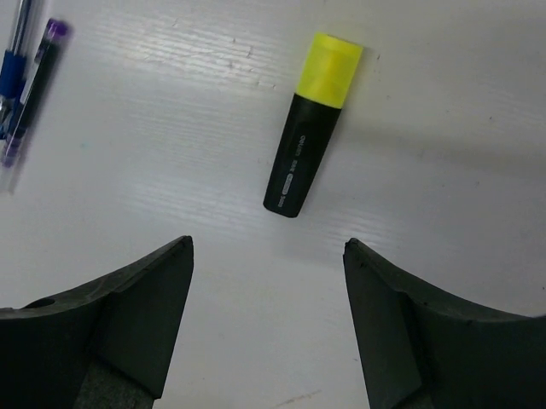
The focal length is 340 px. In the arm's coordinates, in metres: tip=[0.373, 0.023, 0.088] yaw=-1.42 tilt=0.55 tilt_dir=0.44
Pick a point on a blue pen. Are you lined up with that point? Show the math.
Blue pen: at (14, 64)
Going straight down, the gripper lands at: (288, 200)
Error right in the picture ≈ -0.176 m
Error up in the picture ≈ 0.079 m
Picture right, in the arm's axes = (cos(yaw), sin(yaw)) = (cos(-1.42), sin(-1.42)) = (0.150, -0.989)
Picture up, in the arm's axes = (-sin(yaw), cos(yaw)) = (0.989, 0.150)
Move = error right · picture right + error up · picture up = -0.176 · (0.150, -0.989) + 0.079 · (0.989, 0.150) = (0.052, 0.186) m
Goal = tip + move = (0.373, 0.023) + (0.052, 0.186) = (0.425, 0.209) m
Length of the move = √(0.052² + 0.186²) = 0.193 m
Lined up (within 0.02 m)? 0.193 ≥ 0.02, so no
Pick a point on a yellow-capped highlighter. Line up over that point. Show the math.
Yellow-capped highlighter: at (333, 59)
Going straight down, the gripper lands at: (288, 200)
Error right in the picture ≈ 0.023 m
Error up in the picture ≈ 0.079 m
Picture right, in the arm's axes = (cos(yaw), sin(yaw)) = (cos(-1.42), sin(-1.42)) = (0.150, -0.989)
Picture up, in the arm's axes = (-sin(yaw), cos(yaw)) = (0.989, 0.150)
Move = error right · picture right + error up · picture up = 0.023 · (0.150, -0.989) + 0.079 · (0.989, 0.150) = (0.082, -0.011) m
Goal = tip + move = (0.373, 0.023) + (0.082, -0.011) = (0.455, 0.012) m
Length of the move = √(0.082² + (-0.011)²) = 0.083 m
Lined up before the move (within 0.02 m)? 0.083 ≥ 0.02, so no
